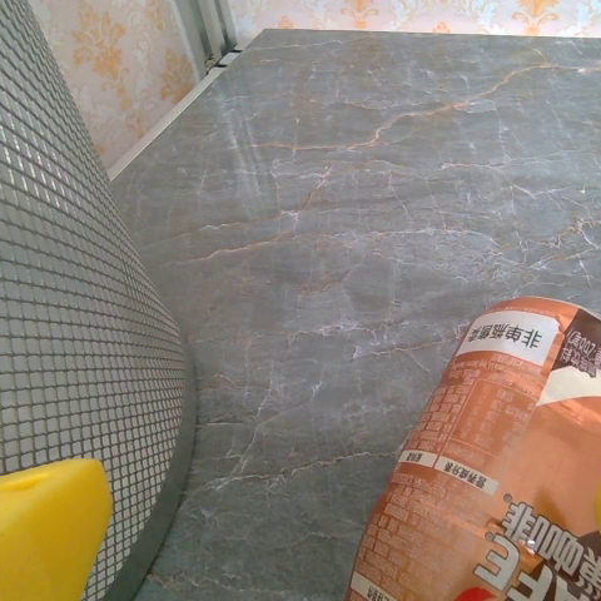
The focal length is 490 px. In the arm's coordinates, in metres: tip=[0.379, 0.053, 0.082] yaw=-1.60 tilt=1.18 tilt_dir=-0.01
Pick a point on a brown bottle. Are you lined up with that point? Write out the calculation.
Brown bottle: at (527, 465)
Where the gripper would land, going straight down: (360, 533)
Offset right in the picture ≈ 0.038 m
Offset up in the picture ≈ 0.008 m
Picture right, in the arm's axes = (cos(yaw), sin(yaw)) = (cos(-1.60), sin(-1.60)) = (-0.029, -1.000)
Picture up, in the arm's axes = (-sin(yaw), cos(yaw)) = (1.000, -0.029)
Move = offset right · picture right + offset up · picture up = 0.038 · (-0.029, -1.000) + 0.008 · (1.000, -0.029) = (0.007, -0.038) m
Goal = tip + move = (0.379, 0.053) + (0.007, -0.038) = (0.386, 0.015) m
Length of the move = √(0.007² + (-0.038)²) = 0.039 m
Lined up (within 0.02 m)? 0.039 ≥ 0.02, so no
